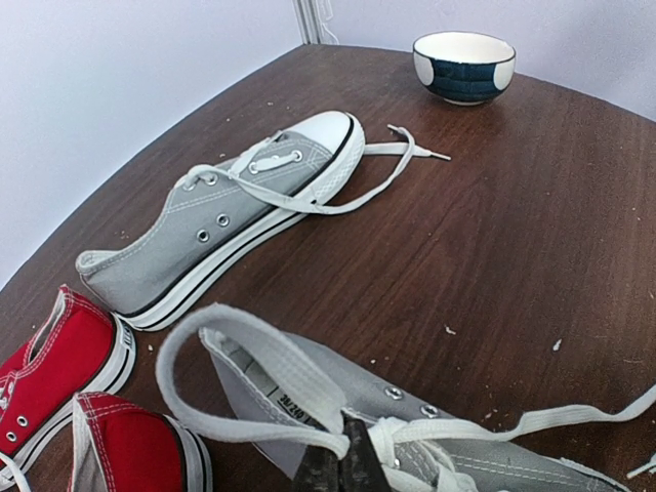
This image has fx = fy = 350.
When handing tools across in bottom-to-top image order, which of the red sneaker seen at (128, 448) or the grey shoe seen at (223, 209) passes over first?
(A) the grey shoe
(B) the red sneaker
B

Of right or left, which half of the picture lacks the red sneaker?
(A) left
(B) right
B

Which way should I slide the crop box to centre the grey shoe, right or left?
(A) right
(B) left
B

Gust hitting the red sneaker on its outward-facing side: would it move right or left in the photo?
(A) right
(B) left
A

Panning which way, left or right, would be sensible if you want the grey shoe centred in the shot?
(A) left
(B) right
A

